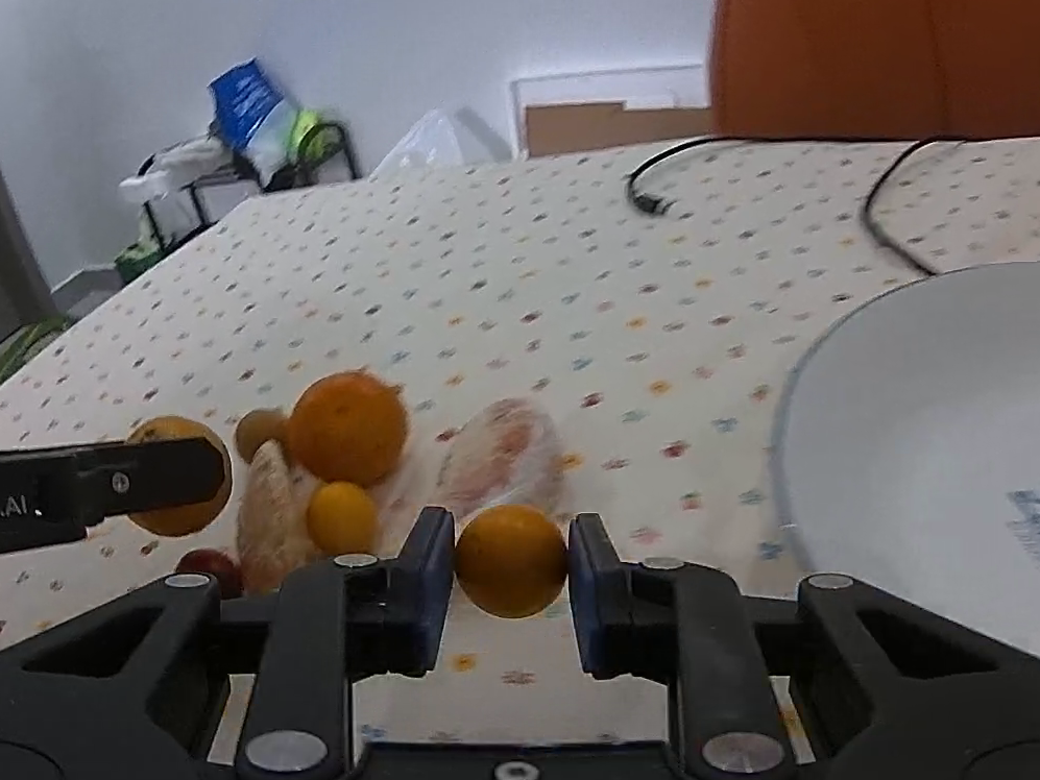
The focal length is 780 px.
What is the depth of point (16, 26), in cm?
210.3
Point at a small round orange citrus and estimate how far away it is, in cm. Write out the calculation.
Position in the image: (340, 516)
Endpoints: (307, 519), (378, 519)
Size in pixels = 378 − 307 = 71 px
Physical size ≈ 2.3 cm
Depth = focal length × physical size ÷ size in pixels = 780 × 2.3 ÷ 71 = 25.3 cm
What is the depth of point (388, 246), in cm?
47.7
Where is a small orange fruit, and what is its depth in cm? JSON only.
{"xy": [508, 558], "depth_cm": 12.4}
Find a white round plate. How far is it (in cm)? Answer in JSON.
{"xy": [932, 464], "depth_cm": 21.8}
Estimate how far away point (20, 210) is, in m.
2.401
